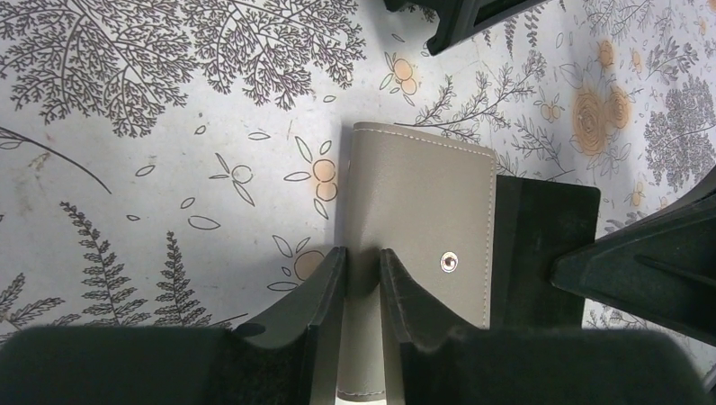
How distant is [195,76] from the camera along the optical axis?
0.421 ft

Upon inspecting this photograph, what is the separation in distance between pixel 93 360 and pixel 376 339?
0.124 metres

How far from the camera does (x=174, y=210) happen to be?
0.124 meters

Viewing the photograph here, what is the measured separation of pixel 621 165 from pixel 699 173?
0.142m

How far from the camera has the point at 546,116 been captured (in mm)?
225

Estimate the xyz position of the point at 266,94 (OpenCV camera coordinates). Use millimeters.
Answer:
(-33, -39, 140)

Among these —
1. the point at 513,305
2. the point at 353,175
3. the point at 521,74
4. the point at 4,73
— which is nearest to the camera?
the point at 4,73

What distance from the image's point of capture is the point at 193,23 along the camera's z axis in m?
0.129

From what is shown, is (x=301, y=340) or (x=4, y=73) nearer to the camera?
(x=301, y=340)

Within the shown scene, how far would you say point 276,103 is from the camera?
0.142 m

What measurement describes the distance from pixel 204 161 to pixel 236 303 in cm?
4.9

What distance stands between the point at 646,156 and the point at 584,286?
0.186 metres

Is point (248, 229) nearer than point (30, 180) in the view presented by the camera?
No

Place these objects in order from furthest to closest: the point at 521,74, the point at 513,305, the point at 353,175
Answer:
the point at 521,74
the point at 513,305
the point at 353,175

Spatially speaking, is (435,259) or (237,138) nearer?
(237,138)

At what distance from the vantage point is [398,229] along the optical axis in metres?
0.151

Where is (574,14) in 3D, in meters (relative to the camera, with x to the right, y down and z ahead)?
(0.139, -0.121, 0.244)

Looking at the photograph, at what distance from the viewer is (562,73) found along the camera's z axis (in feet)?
0.770

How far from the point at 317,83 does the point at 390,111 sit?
3.5cm

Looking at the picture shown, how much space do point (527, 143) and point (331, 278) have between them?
6.17 inches

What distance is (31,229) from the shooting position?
10.6cm

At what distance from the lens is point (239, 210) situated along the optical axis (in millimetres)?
134

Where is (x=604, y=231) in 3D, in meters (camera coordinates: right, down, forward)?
(0.165, 0.020, 0.253)
